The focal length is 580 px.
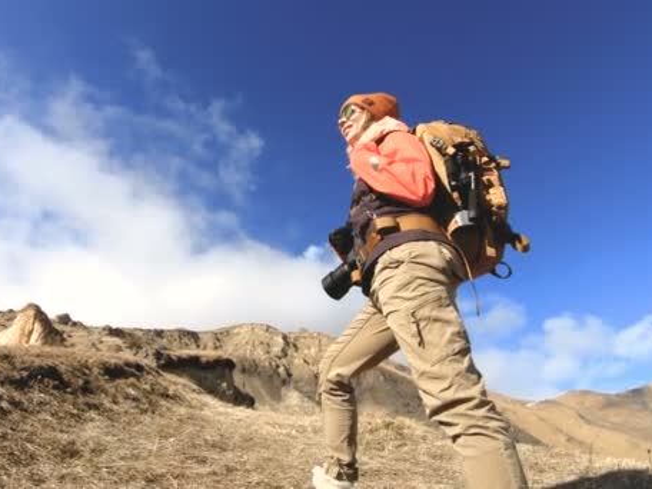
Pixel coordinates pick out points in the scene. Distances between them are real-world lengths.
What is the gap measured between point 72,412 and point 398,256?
6.37m

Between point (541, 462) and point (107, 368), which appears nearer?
point (541, 462)

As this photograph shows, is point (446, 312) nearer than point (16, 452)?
Yes

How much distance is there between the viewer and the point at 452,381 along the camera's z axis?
2481 millimetres

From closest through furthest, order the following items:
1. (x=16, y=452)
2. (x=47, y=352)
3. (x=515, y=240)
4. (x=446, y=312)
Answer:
(x=446, y=312) < (x=515, y=240) < (x=16, y=452) < (x=47, y=352)

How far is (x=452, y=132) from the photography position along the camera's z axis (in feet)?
10.5

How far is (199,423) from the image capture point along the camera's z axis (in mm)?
8553

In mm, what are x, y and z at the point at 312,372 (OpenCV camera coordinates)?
(-1301, 12476, 56943)

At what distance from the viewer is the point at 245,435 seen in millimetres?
7714

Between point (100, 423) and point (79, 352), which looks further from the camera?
point (79, 352)

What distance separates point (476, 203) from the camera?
296cm

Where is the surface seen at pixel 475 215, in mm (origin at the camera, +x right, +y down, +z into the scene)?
(755, -148, 2941)

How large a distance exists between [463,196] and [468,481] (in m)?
1.38

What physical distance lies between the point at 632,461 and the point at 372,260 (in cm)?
576

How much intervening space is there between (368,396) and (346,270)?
57128mm

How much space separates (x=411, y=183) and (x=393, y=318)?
0.67 metres

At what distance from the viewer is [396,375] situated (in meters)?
64.0

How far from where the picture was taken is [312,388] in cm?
5482

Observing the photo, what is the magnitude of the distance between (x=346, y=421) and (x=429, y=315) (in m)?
1.30

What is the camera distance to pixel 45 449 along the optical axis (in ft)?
18.5

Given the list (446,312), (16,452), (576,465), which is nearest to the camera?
(446,312)

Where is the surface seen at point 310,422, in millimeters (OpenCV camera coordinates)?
(-239, 2882, 9454)

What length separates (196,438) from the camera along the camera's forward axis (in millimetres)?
7126
